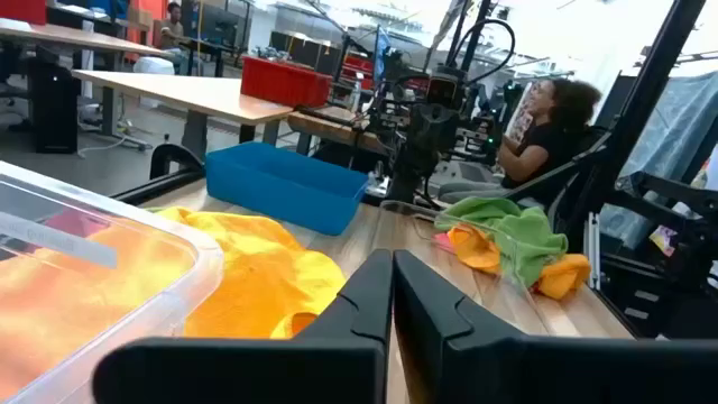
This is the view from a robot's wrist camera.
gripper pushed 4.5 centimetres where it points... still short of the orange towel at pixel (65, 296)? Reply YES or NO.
YES

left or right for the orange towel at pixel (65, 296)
left

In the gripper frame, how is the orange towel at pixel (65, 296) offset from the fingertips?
left 18.2 centimetres; down 6.6 centimetres; forward 8.1 centimetres

